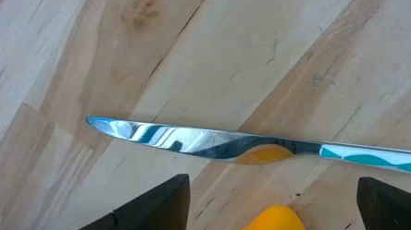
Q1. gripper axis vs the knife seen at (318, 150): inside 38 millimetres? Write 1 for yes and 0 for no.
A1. 1

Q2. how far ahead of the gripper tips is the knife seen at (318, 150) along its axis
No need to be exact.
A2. approx. 37 millimetres

